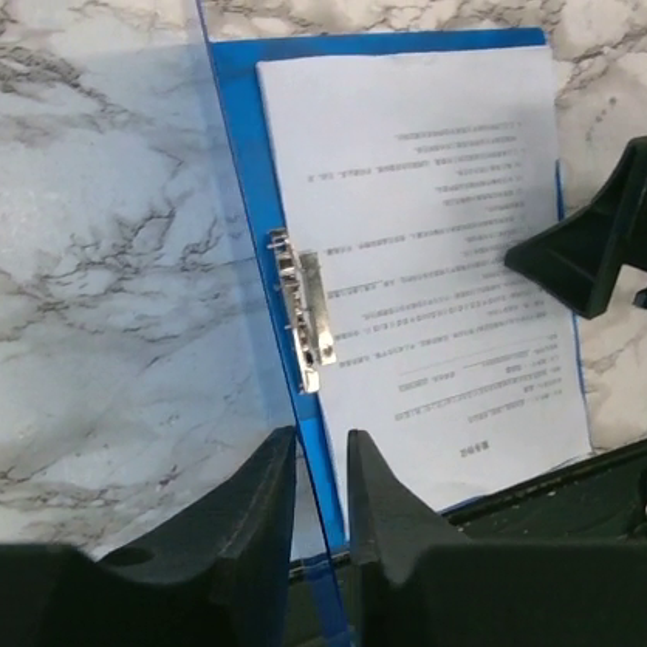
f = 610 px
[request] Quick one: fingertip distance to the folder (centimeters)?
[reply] about 27.3 centimetres
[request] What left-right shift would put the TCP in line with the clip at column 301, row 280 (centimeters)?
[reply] left: 2.2 centimetres
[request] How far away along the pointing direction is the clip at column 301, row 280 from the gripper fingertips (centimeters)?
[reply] about 19.1 centimetres
